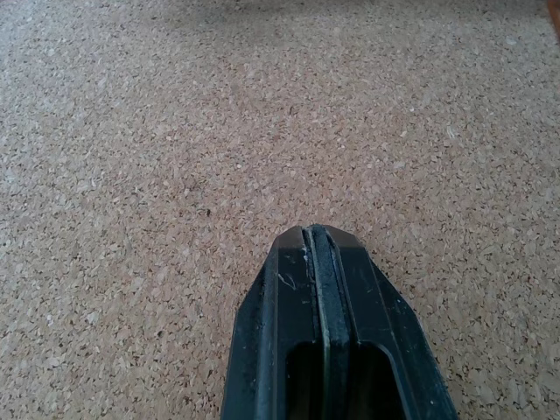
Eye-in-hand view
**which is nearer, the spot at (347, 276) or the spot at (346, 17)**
spot at (347, 276)

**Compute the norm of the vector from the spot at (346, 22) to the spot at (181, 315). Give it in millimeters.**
139

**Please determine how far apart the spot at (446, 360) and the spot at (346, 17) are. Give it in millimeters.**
143

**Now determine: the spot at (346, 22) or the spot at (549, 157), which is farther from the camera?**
spot at (346, 22)

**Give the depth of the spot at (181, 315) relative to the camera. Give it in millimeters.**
99

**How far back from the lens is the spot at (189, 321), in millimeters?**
98

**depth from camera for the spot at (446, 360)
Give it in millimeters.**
91

